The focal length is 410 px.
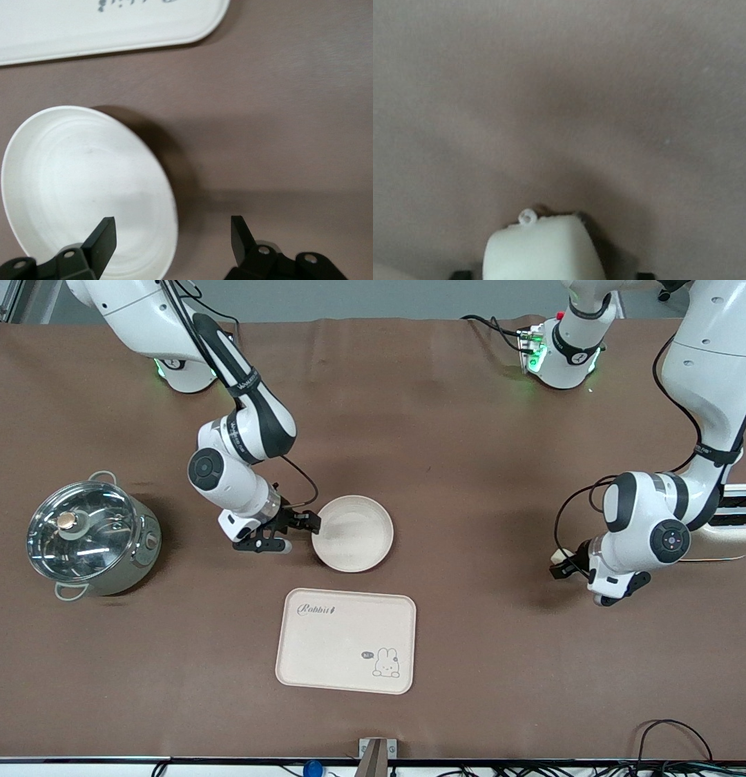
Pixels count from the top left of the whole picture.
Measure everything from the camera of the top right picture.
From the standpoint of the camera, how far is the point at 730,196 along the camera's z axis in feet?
0.47

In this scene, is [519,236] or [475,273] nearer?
[519,236]

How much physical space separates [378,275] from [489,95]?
0.290ft

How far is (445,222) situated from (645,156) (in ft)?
0.26

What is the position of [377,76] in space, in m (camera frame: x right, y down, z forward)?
(-0.061, -0.021, 0.139)

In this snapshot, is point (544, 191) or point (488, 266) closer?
point (488, 266)

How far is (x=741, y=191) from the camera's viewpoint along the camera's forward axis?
0.14m

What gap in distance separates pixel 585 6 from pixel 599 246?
0.09 metres

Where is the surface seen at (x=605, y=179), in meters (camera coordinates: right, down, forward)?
(0.017, 0.014, 0.145)

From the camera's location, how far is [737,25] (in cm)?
12.7

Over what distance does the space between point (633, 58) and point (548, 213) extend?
0.208 ft

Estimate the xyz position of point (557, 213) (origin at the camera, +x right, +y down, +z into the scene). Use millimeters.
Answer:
(-1, 27, 150)

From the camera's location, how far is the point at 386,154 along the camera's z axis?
0.15m

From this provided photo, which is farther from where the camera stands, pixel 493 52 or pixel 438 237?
pixel 438 237

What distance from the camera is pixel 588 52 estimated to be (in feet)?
0.43

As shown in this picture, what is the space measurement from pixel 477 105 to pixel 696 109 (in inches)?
2.92

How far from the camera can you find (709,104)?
0.442 feet

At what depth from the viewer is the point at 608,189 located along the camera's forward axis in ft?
0.48

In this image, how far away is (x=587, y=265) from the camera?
0.12m

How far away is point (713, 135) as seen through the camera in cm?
13.8

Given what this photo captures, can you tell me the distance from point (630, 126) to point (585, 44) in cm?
3.1
